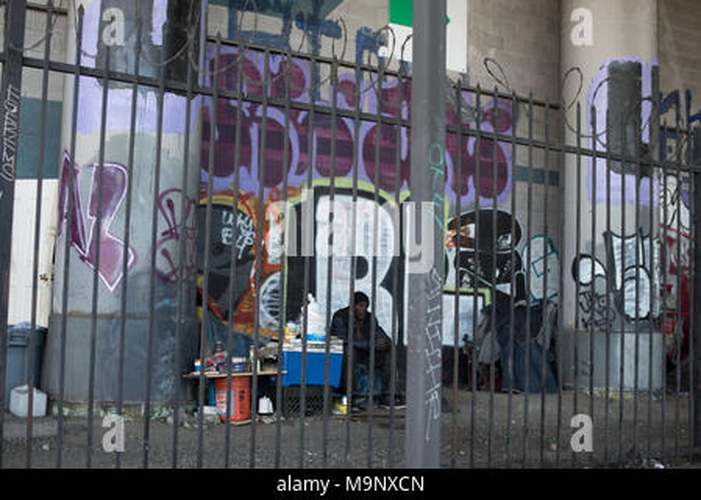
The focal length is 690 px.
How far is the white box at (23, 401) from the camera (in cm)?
652.7
